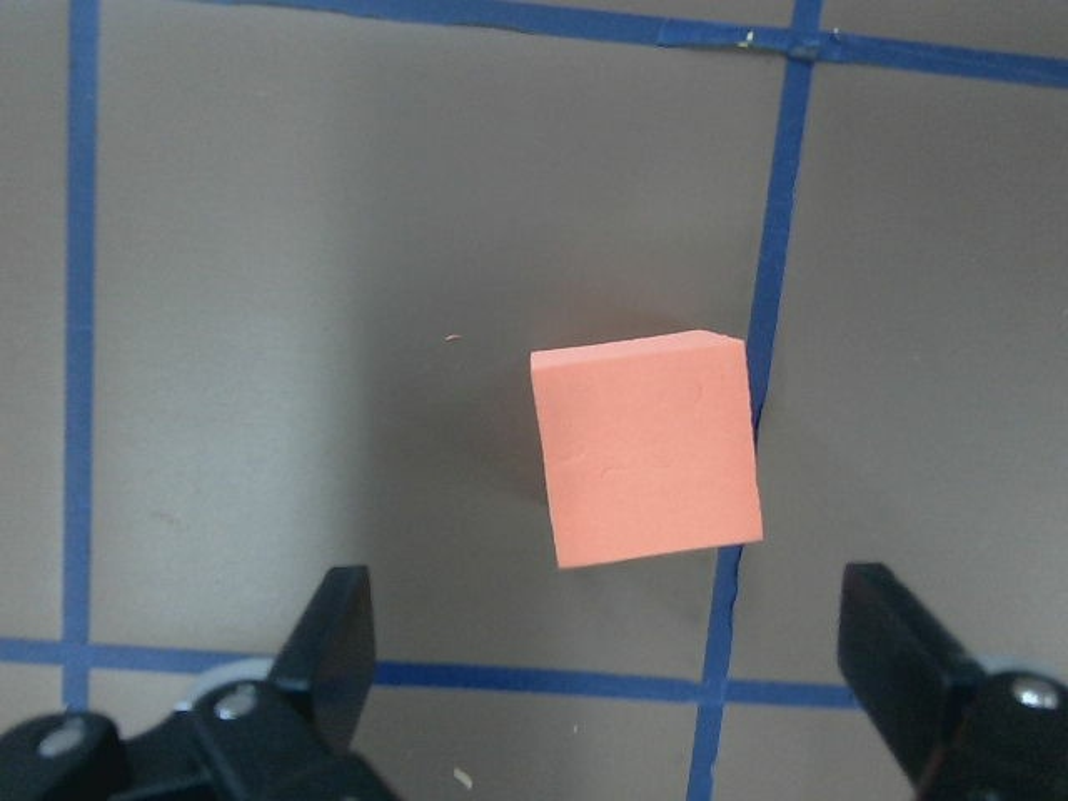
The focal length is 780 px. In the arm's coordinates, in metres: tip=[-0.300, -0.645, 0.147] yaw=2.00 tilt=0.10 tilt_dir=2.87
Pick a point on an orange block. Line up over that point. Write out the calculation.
Orange block: pixel (643, 418)
Spot straight below the gripper: (574, 492)
Error right in the image ≈ 0.020 m
Error up in the image ≈ 0.023 m
Image right, in the arm's axes = (cos(yaw), sin(yaw)) = (cos(2.00), sin(2.00)) = (-0.416, 0.909)
Image up, in the arm's axes = (-sin(yaw), cos(yaw)) = (-0.909, -0.416)
Move = error right × image right + error up × image up = 0.020 × (-0.416, 0.909) + 0.023 × (-0.909, -0.416) = (-0.029, 0.009) m
Goal = tip + move = (-0.300, -0.645) + (-0.029, 0.009) = (-0.329, -0.636) m
Length of the move = √((-0.029)² + 0.009²) = 0.030 m
Already lined up (within 0.02 m)? 0.030 ≥ 0.02, so no
